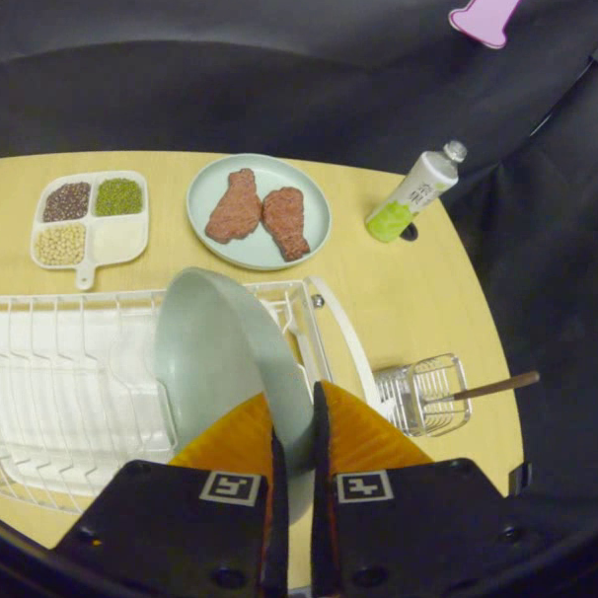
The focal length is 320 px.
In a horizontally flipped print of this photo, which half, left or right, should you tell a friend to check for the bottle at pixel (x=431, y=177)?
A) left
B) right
A) left
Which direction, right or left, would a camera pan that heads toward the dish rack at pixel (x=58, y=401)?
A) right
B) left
B) left
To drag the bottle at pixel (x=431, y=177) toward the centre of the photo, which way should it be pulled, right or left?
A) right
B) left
B) left
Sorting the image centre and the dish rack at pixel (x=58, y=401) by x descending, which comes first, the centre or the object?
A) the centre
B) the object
A) the centre
